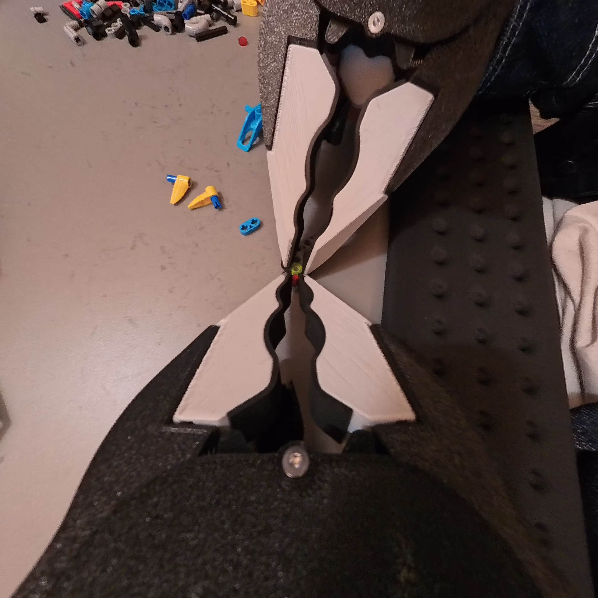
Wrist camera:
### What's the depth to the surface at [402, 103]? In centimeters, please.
About 10.6 centimeters from the camera.

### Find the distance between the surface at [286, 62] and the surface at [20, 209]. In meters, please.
Estimated: 0.202 meters.

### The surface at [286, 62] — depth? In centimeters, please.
10.8 centimeters from the camera.

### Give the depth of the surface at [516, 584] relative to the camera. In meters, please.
Roughly 0.038 meters.

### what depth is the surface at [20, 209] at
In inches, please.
It's about 6.8 inches away.

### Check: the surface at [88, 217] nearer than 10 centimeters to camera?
no

